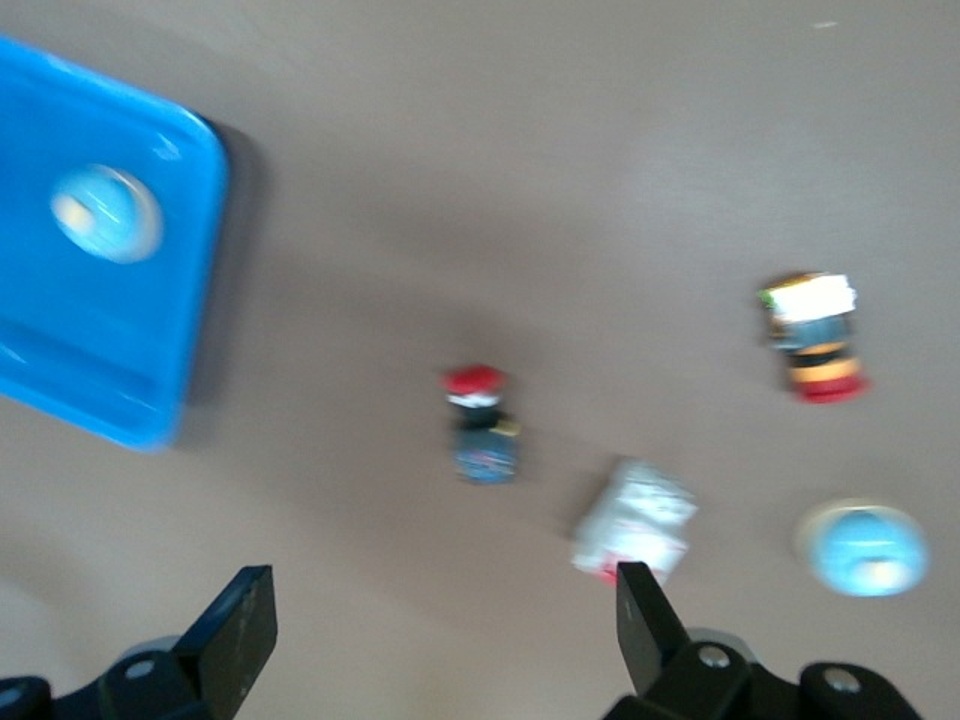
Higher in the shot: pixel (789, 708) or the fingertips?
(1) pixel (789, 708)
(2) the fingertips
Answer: (2)
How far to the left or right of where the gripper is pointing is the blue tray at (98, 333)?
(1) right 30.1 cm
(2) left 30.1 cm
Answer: (2)
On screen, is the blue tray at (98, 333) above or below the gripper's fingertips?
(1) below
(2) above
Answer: (2)
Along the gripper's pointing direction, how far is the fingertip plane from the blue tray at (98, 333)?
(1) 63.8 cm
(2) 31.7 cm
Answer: (2)
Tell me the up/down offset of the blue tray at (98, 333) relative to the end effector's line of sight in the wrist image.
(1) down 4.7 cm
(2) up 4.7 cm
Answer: (2)
